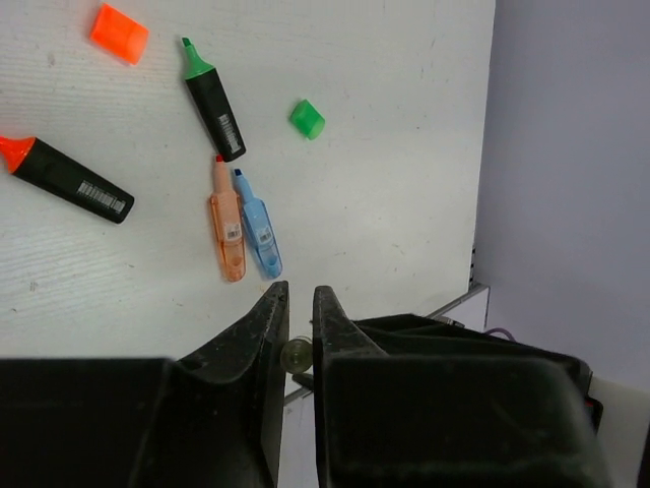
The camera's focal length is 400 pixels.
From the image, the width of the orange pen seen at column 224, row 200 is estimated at 1.0 inches.
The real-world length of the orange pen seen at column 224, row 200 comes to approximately 4.5 inches.
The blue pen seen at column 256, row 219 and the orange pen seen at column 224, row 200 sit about 1.5 inches from each other.
